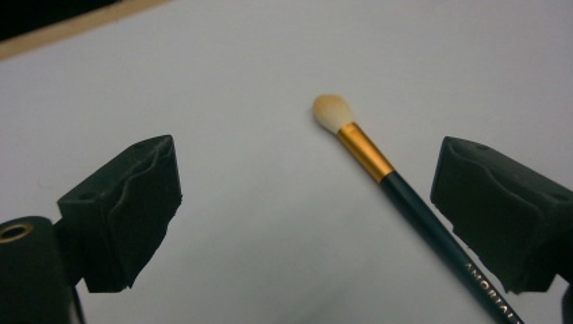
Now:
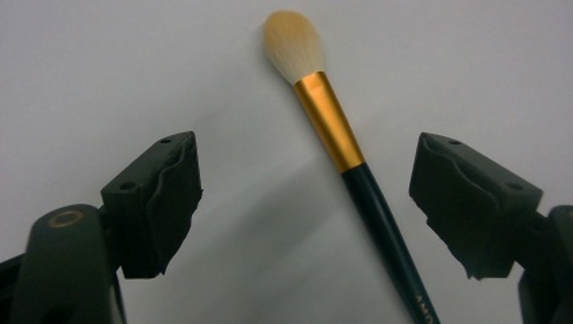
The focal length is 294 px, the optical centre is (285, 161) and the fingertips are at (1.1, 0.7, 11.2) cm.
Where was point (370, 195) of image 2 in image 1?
[406, 193]
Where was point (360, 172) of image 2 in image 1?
[394, 178]
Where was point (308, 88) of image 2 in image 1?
[347, 132]
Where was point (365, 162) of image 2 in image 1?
[395, 170]
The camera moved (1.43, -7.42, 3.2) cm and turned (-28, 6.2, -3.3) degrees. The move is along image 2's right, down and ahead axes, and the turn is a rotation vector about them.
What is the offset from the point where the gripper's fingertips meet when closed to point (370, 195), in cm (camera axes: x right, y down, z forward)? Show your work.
In image 1: (406, 193)
Lens distortion: small
Corrected for the turn = (406, 193) rotated by (28, -6.2, 3.3) degrees = (378, 52)
Parallax in y = 52 - 195 = -143 px
Pixels from centre = 52 - 161 = -109 px
Depth = (focal length * move down - pixels from centre * move ahead) / parallax = (294 * (-7.42) - (-109) * 3.2) / (-143) = (-2181.48 - (-348.8)) / (-143) = -1832.68 / (-143) = 12.8 cm
Right of the camera = (x - centre x) * depth / focal length = (370 - 285) * 12.8 / 294 = 3.7 cm
Down from the camera = (y - centre y) * depth / focal length = (195 - 161) * 12.8 / 294 = 1.5 cm
Offset = (right, down, depth) - fingertips = (3.7, 1.5, 12.8) - (1.1, 0.7, 11.2) = (2.6, 0.8, 1.6) cm
Would the fingertips close on that exact spot? maybe
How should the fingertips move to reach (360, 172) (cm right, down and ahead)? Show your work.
In image 1: (394, 178)
Lens distortion: small
Corrected for the turn = (394, 178) rotated by (28, -6.2, 3.3) degrees = (370, 34)
Parallax in y = 34 - 172 = -138 px
Pixels from centre = 34 - 161 = -127 px
Depth = (focal length * move down - pixels from centre * move ahead) / parallax = (294 * (-7.42) - (-127) * 3.2) / (-138) = (-2181.48 - (-406.4)) / (-138) = -1775.08 / (-138) = 12.9 cm
Right of the camera = (x - centre x) * depth / focal length = (360 - 285) * 12.9 / 294 = 3.3 cm
Down from the camera = (y - centre y) * depth / focal length = (172 - 161) * 12.9 / 294 = 0.5 cm
Offset = (right, down, depth) - fingertips = (3.3, 0.5, 12.9) - (1.1, 0.7, 11.2) = (2.2, -0.2, 1.7) cm
Would the fingertips close on that exact spot? no
